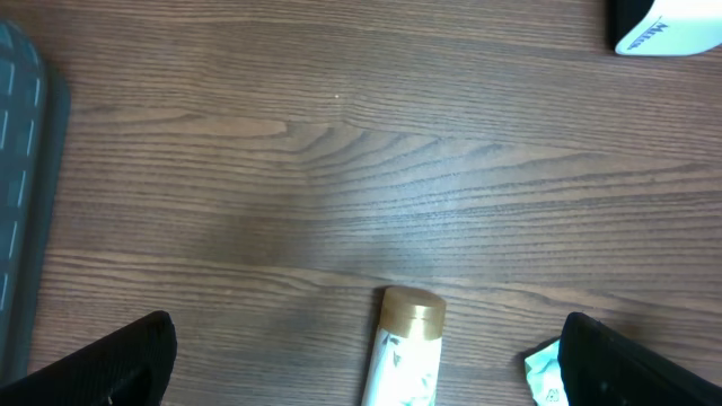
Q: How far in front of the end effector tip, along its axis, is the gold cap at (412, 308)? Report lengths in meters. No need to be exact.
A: Close to 0.13 m.
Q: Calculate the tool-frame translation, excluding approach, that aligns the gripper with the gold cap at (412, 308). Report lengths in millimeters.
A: It's 36 mm to the right and 109 mm down in the gripper's frame.
